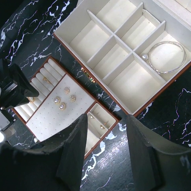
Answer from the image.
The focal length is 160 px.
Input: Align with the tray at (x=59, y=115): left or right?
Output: Left
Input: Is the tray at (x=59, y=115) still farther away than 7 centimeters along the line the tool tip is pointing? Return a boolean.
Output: True
